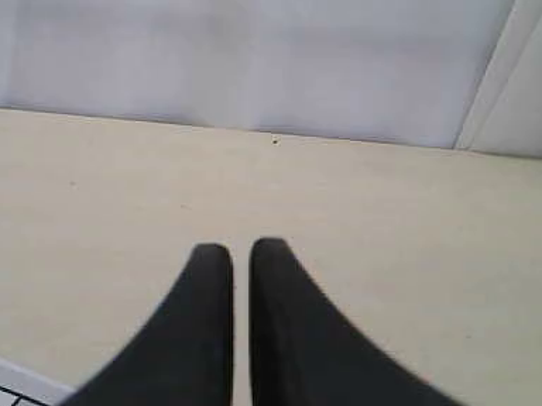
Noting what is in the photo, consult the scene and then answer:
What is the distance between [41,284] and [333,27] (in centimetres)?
38.7

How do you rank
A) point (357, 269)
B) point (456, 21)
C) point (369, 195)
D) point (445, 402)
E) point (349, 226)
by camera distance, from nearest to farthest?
point (445, 402)
point (357, 269)
point (349, 226)
point (369, 195)
point (456, 21)

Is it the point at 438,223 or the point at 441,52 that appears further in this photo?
the point at 441,52

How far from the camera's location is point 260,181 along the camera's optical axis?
63.6cm

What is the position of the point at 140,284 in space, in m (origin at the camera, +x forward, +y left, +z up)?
(0.480, 0.090, -0.056)

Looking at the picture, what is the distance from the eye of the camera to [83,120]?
2.271 ft

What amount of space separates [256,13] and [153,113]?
151 millimetres

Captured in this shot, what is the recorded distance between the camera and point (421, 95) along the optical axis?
73.7cm

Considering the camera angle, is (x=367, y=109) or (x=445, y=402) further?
(x=367, y=109)

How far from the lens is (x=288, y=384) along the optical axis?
76 mm

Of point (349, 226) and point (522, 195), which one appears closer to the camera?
point (349, 226)

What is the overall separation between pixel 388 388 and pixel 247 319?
39.9cm

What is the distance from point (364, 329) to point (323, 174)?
221 mm

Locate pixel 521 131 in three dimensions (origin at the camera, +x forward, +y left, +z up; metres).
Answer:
(0.760, -0.263, 0.077)

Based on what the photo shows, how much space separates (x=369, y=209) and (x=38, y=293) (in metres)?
0.297

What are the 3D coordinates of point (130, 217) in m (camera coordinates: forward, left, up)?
(0.550, 0.112, -0.012)

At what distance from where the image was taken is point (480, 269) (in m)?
0.569

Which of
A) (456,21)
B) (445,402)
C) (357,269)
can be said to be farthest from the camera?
(456,21)

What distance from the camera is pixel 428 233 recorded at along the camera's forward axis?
0.604m

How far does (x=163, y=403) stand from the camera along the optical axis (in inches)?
2.76

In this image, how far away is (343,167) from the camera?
69.0 centimetres

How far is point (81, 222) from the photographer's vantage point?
1.749ft

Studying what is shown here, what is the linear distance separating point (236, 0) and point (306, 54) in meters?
0.092
